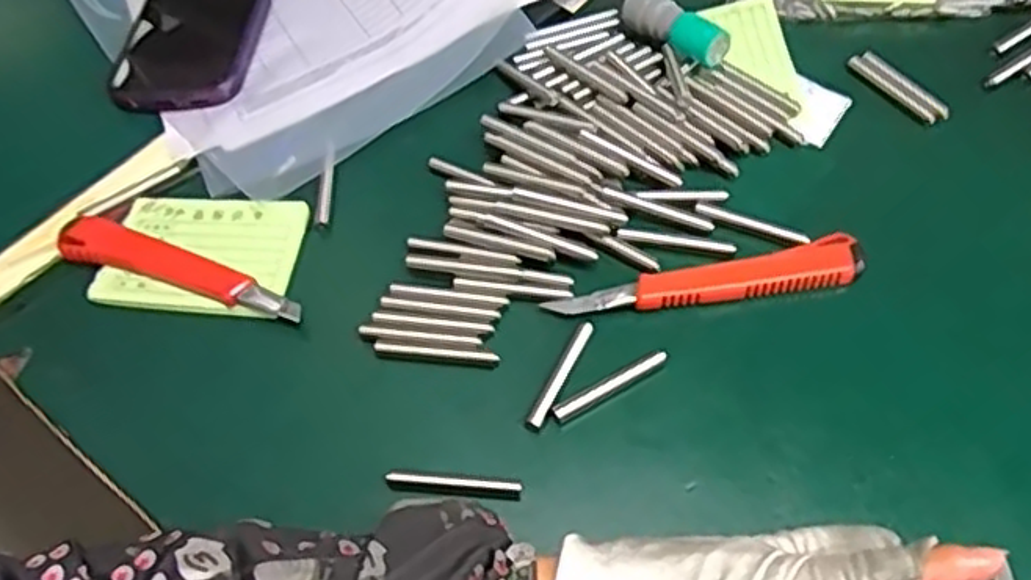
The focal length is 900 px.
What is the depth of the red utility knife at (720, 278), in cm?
42.9
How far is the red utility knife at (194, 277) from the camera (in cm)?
45.0
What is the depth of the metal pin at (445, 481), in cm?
38.7
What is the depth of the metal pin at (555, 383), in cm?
41.0
